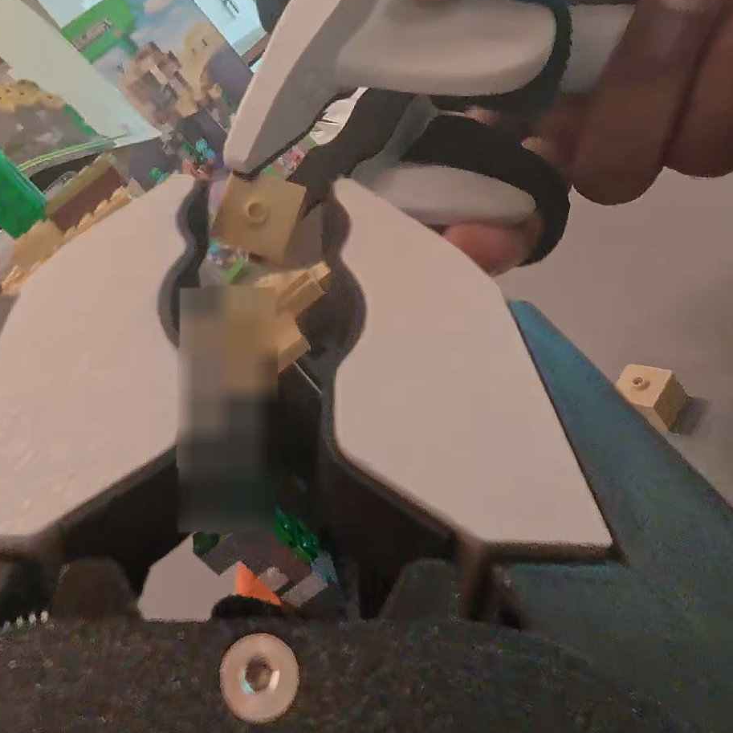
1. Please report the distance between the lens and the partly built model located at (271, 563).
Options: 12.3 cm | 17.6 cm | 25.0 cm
25.0 cm
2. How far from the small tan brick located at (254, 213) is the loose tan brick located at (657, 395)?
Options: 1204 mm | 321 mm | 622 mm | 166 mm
166 mm
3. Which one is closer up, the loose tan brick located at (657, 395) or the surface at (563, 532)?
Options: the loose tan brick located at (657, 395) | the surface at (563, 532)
the surface at (563, 532)
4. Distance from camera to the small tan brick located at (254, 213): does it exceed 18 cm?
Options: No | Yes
No
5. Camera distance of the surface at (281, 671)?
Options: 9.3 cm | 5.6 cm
5.6 cm
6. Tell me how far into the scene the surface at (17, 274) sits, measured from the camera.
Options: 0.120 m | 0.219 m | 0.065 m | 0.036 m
0.219 m
